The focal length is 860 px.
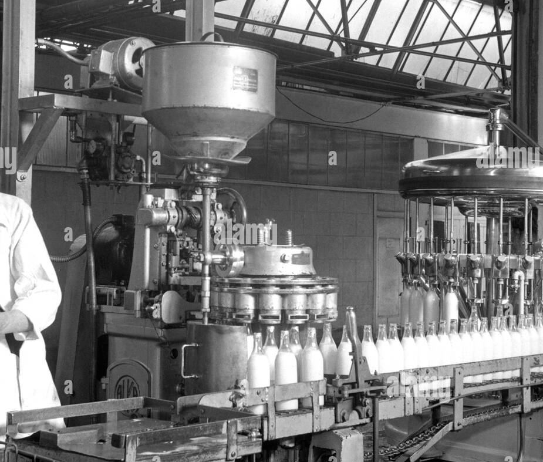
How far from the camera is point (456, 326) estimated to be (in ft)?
12.4

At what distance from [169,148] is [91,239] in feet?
2.44

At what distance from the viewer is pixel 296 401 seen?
282 centimetres

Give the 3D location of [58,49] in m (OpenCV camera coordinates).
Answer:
(-0.88, -0.76, 3.57)

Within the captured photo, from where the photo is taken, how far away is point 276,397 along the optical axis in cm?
263

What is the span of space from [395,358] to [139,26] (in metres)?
6.17

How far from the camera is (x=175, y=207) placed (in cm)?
383

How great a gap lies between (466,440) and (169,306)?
5.95 ft

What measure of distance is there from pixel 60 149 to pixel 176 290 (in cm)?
561

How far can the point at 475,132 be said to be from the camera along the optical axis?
13939 millimetres

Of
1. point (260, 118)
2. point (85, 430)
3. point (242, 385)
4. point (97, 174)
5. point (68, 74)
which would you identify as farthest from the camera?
point (68, 74)

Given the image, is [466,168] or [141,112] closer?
[141,112]

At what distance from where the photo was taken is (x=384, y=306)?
1264 centimetres

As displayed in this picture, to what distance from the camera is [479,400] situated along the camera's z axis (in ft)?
13.2

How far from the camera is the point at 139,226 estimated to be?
3.93 meters

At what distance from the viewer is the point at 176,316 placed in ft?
12.6

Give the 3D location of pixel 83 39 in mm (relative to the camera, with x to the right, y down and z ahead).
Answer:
(-1945, -1980, 8898)

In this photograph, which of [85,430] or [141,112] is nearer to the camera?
[85,430]

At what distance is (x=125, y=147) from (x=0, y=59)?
163 inches

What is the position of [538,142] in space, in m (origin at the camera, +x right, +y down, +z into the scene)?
(1.74, -0.57, 5.69)

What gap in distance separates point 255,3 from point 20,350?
297 inches

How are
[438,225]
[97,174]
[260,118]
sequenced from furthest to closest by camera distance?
[438,225], [97,174], [260,118]
